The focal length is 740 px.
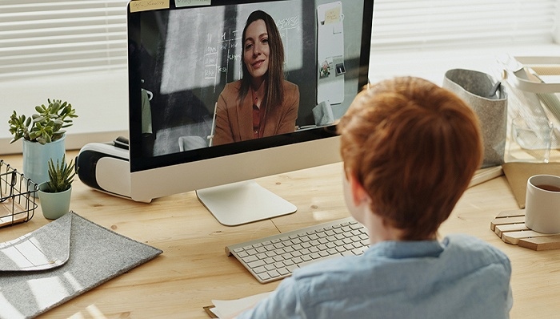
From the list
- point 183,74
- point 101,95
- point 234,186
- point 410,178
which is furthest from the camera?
point 101,95

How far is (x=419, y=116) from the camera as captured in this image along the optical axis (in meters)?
0.84

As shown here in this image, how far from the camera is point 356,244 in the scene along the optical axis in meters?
1.48

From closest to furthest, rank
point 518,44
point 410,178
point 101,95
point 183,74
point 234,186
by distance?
1. point 410,178
2. point 183,74
3. point 234,186
4. point 101,95
5. point 518,44

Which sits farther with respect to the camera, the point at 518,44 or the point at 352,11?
the point at 518,44

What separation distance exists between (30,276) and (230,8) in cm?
62

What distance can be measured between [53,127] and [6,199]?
0.63ft

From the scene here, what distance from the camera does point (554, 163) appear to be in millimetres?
1883

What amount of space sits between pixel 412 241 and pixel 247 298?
45cm

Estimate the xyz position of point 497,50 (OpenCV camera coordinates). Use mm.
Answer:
(716, -360, 2434)

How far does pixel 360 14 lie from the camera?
160 centimetres

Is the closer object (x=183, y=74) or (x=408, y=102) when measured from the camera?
(x=408, y=102)

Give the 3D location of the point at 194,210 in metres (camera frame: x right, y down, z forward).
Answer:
(-0.19, 0.11, 1.63)

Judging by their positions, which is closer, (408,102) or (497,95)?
(408,102)

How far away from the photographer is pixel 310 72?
5.15ft

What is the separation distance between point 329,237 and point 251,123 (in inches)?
11.1

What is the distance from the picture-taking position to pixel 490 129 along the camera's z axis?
185 centimetres

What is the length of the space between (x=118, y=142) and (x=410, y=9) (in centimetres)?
108

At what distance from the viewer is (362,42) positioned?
163 centimetres

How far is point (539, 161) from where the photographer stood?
1915mm

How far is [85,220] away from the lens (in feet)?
5.04

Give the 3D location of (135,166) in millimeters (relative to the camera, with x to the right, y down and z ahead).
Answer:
(-279, 13, 1426)

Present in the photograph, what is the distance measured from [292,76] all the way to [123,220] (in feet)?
1.55
